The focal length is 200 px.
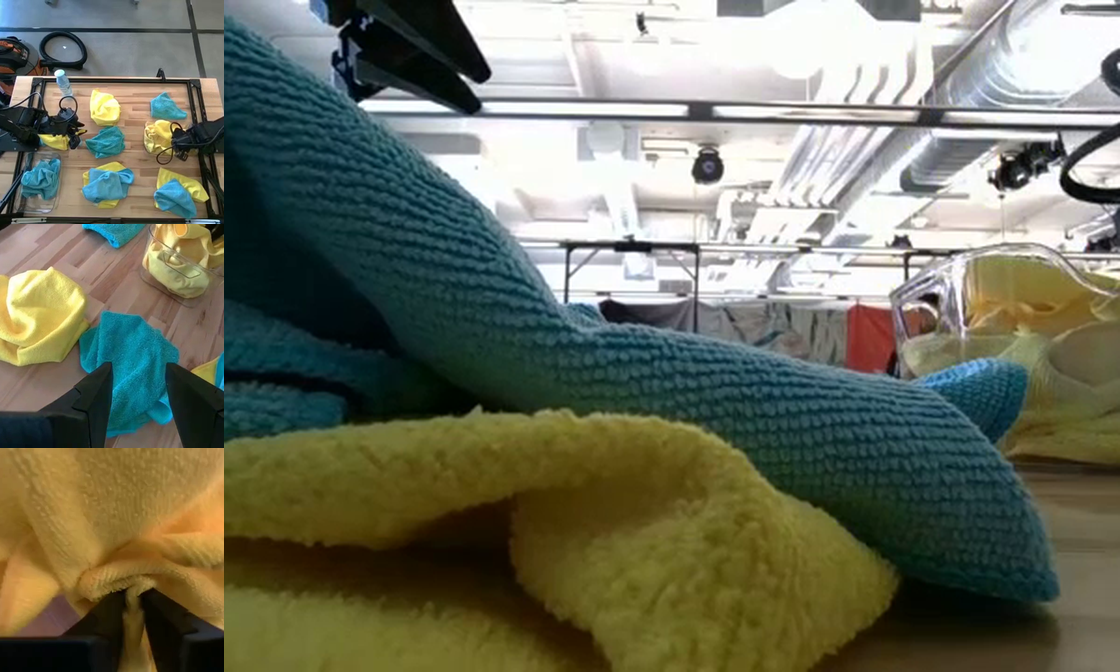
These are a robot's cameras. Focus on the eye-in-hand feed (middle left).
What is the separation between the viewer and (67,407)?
0.06 meters

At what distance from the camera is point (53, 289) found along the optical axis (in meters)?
0.33

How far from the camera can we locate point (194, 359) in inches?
14.44

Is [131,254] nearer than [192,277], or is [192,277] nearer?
[192,277]

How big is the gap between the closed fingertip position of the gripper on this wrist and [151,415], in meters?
0.20

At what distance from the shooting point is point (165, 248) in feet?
1.18

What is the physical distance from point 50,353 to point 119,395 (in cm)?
11.6

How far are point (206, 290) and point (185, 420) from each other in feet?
1.41

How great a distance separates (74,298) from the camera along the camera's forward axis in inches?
12.89

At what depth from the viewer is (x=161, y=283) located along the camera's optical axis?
44.0cm

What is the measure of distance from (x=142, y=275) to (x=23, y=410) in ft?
1.13

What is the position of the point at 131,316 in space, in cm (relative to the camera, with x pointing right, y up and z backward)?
(3.1, 3.2, -32.7)

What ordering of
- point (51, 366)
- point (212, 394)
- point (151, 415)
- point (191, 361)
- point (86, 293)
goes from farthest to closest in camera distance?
point (86, 293) > point (191, 361) > point (51, 366) > point (151, 415) > point (212, 394)

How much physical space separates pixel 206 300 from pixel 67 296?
30.6cm

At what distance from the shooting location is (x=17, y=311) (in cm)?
30.6

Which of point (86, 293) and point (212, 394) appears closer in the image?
point (212, 394)

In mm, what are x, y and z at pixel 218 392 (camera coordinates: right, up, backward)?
(38, -20, -69)

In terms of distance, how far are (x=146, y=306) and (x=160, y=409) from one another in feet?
0.68

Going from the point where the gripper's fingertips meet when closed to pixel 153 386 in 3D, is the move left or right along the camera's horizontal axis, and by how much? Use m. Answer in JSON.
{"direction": "right", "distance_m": 0.043}

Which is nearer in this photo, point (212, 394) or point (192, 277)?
point (212, 394)

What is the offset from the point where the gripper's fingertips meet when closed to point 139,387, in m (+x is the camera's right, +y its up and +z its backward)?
(0.022, -0.053, -0.175)

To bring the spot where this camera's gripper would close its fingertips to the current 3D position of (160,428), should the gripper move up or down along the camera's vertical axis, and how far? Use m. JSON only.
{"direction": "down", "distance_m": 0.121}

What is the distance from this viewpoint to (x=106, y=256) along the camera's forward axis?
0.45 meters

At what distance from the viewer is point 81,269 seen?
1.392ft

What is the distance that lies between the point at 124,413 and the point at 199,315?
266 mm

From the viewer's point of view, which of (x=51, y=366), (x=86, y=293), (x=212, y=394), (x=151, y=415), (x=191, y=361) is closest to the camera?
(x=212, y=394)

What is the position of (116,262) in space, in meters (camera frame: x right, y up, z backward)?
(0.010, 0.162, -0.448)
